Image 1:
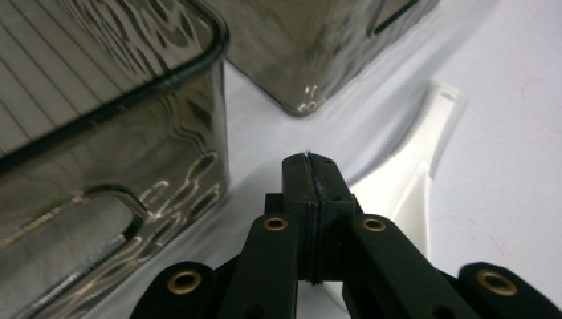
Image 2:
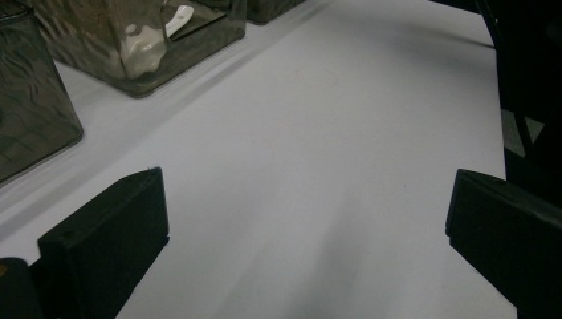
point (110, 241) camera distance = 6 centimeters
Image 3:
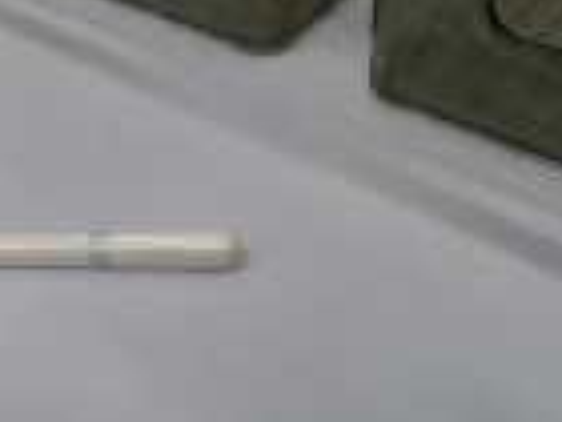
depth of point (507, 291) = 20 centimeters
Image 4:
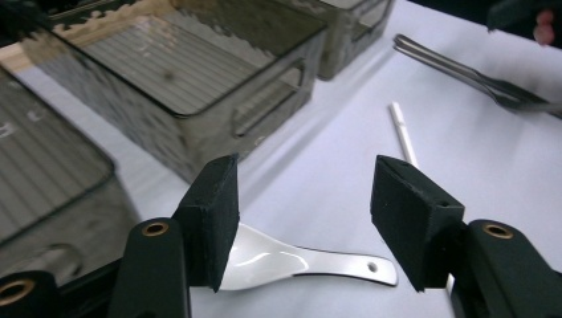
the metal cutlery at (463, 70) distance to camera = 33 centimeters
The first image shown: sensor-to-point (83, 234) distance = 6 centimeters
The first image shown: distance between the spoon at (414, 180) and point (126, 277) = 13 centimeters
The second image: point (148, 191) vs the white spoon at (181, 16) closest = point (148, 191)
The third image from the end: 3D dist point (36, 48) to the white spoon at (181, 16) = 19 centimeters
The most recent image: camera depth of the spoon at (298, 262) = 19 centimeters
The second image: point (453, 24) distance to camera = 42 centimeters
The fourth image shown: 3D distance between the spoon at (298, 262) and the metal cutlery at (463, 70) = 30 centimeters
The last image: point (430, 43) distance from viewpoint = 38 centimeters
